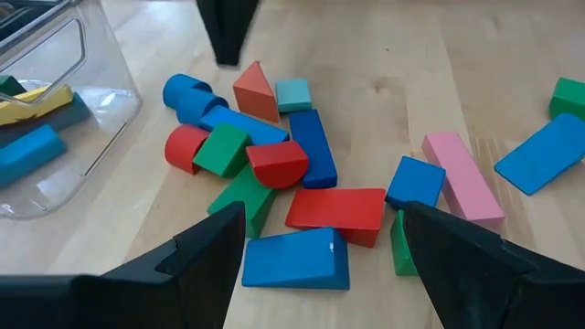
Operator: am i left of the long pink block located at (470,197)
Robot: Yes.
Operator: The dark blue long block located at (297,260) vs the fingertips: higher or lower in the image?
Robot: Lower.
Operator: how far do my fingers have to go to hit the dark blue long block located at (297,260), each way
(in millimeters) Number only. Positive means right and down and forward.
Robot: [-9, 50, 42]
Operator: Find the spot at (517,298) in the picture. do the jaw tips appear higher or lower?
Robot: Higher.
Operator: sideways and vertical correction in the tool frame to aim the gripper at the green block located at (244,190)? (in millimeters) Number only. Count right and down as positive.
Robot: [-45, 28]
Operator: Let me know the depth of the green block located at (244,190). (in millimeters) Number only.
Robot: 202
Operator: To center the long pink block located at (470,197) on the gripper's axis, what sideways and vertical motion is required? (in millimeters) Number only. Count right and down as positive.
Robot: [102, 27]
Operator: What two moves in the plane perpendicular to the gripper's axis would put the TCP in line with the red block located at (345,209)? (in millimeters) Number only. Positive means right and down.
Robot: [21, 32]
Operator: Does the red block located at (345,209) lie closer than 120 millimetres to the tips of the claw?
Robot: Yes.
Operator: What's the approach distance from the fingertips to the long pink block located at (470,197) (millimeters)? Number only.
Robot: 75
